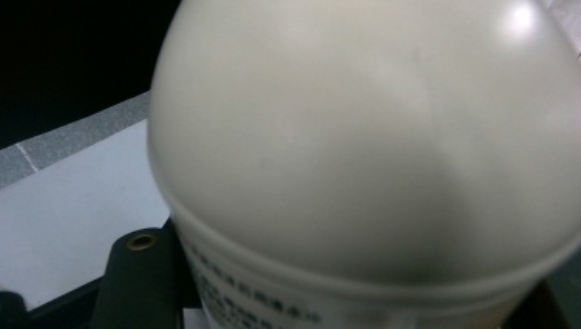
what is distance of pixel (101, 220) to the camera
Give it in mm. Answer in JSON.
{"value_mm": 344}
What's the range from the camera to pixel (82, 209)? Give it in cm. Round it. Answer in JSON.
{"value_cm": 35}
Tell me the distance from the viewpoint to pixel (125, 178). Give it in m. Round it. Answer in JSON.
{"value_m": 0.38}
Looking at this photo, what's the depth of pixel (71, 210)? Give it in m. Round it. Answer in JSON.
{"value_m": 0.35}
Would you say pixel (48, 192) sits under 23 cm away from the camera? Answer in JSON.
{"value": false}
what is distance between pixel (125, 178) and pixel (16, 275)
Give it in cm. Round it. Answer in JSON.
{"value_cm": 13}
